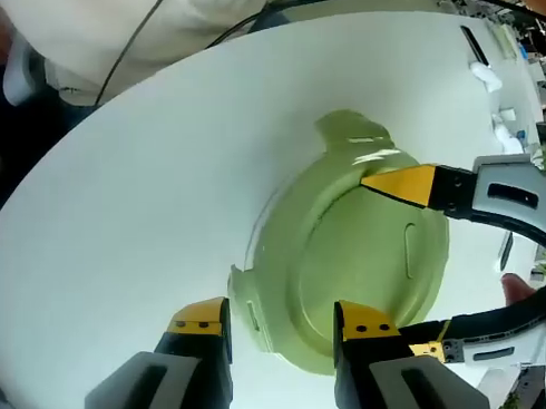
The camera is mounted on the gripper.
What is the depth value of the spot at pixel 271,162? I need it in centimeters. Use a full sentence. The range from the camera to the spot at pixel 271,162 is 19.4 cm.
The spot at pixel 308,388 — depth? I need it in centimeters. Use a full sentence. The spot at pixel 308,388 appears at a camera distance of 20.5 cm.
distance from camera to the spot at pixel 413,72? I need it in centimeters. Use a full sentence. The distance between the lens and the spot at pixel 413,72 is 25.8 cm.
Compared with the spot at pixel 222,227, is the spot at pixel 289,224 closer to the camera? yes
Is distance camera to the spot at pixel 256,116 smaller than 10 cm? no
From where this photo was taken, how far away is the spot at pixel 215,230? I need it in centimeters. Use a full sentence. The spot at pixel 215,230 lies at roughly 18.1 cm from the camera.
